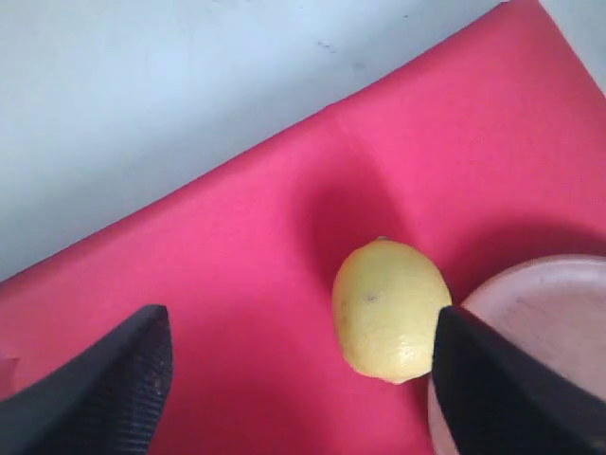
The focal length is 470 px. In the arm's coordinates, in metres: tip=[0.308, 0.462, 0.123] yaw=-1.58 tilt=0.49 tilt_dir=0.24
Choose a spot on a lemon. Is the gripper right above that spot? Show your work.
Lemon: at (390, 291)
Going straight down, the gripper lands at: (328, 306)
Error right in the picture ≈ 0.028 m
Error up in the picture ≈ 0.008 m
Picture right, in the arm's axes = (cos(yaw), sin(yaw)) = (cos(-1.58), sin(-1.58)) = (-0.009, -1.000)
Picture up, in the arm's axes = (-sin(yaw), cos(yaw)) = (1.000, -0.009)
Move = error right × picture right + error up × picture up = 0.028 × (-0.009, -1.000) + 0.008 × (1.000, -0.009) = (0.008, -0.028) m
Target = tip + move = (0.308, 0.462) + (0.008, -0.028) = (0.316, 0.434) m
Distance to move = √(0.008² + (-0.028)²) = 0.029 m
Lined up (within 0.02 m)? 0.029 ≥ 0.02, so no
